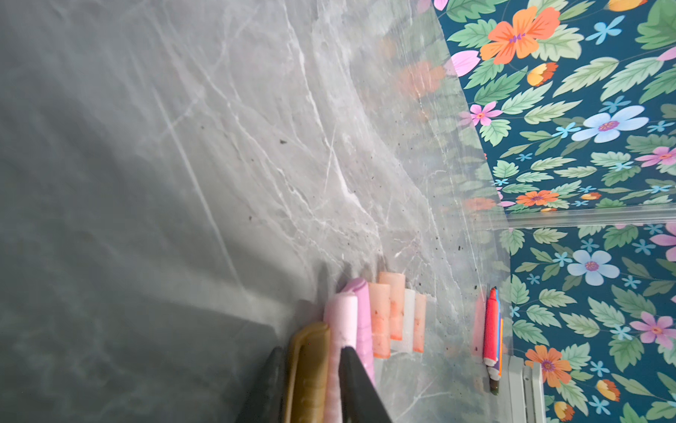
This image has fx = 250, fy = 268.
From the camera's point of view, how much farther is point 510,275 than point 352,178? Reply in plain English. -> The additional distance from the camera to point 510,275, beyond point 352,178, is 25.9 inches.
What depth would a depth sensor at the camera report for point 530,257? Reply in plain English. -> Relative to the camera, point 530,257 sits at a depth of 31.3 inches.
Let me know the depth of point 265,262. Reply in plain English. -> Along the camera's viewing axis, point 265,262 is 3.7 inches out.
